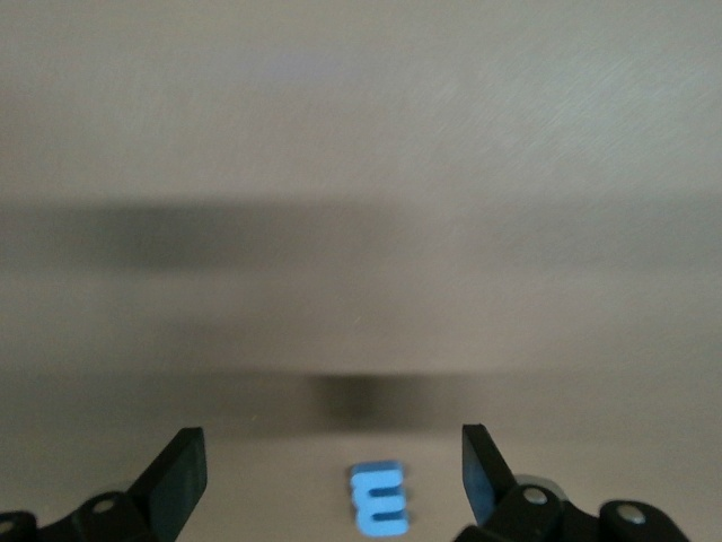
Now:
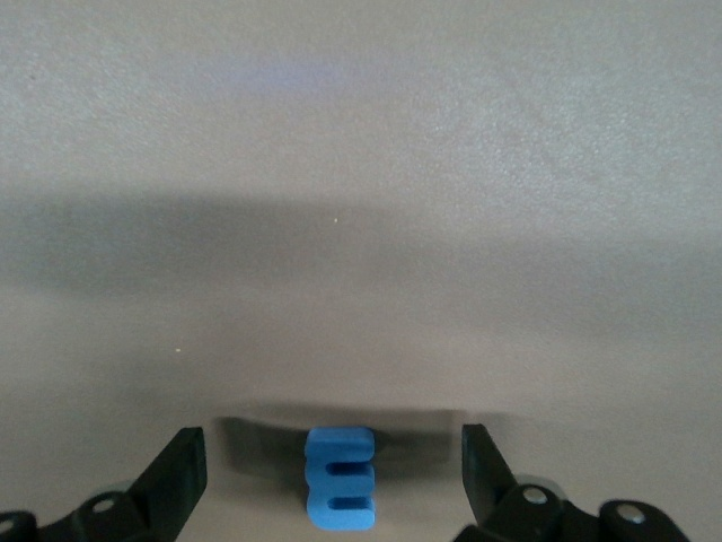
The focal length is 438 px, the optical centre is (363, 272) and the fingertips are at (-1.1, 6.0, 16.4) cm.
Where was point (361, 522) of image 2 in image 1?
[397, 528]
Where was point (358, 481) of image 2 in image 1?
[393, 500]
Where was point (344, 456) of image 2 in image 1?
[381, 485]
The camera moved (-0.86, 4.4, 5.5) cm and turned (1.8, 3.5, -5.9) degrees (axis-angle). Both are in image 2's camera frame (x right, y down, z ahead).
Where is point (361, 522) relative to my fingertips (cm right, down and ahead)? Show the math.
Same point in image 1: (397, 528)
Lens distortion: small, but the point shifts too little to triangulate reliably
Depth by eye ~ 15.3 cm
Right of the camera = (x - centre x) * depth / focal length = (361 - 363) * 15.3 / 438 = -0.1 cm
Down from the camera = (y - centre y) * depth / focal length = (522 - 272) * 15.3 / 438 = 8.7 cm
Offset = (right, down, depth) - fingertips = (-0.1, 8.7, 15.3) - (-1.1, 6.0, 16.4) = (1.0, 2.7, -1.1) cm
Is that point where the fingertips would close? no
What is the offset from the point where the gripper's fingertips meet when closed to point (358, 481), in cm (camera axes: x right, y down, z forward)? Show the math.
Same point in image 1: (393, 500)
Lens distortion: small
Without the rotation = (393, 500) rotated by (-1.8, -3.5, 5.9) degrees = (342, 518)
Parallax in y = 518 - 481 = 37 px
Pixels from centre = 518 - 272 = 246 px
Depth = (focal length * move down - pixels from centre * move ahead) / parallax = (438 * 4.4 - 246 * 5.5) / 37 = (1927.2 - 1353) / 37 = 574.2 / 37 = 15.5 cm
Right of the camera = (x - centre x) * depth / focal length = (358 - 363) * 15.5 / 438 = -0.2 cm
Down from the camera = (y - centre y) * depth / focal length = (481 - 272) * 15.5 / 438 = 7.4 cm
Offset = (right, down, depth) - fingertips = (-0.2, 7.4, 15.5) - (-1.1, 6.0, 16.4) = (0.9, 1.4, -0.9) cm
Is that point where the fingertips would close? maybe
